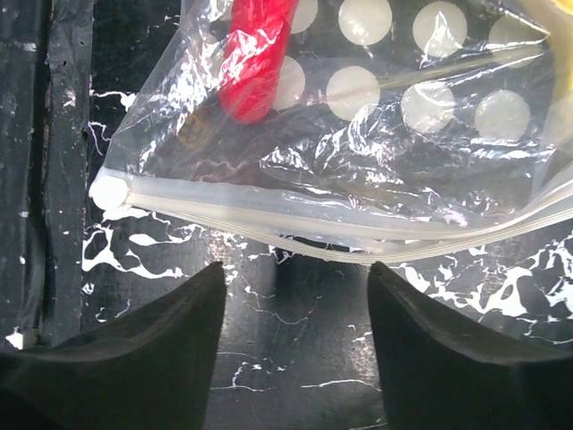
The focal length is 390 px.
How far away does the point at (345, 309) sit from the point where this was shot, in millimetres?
215 mm
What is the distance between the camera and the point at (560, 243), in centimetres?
20.5 cm
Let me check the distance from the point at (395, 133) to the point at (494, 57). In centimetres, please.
6.8 cm
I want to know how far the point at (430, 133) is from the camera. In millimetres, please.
210 mm
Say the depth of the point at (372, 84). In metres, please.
0.211 m
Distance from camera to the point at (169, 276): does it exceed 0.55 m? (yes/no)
no
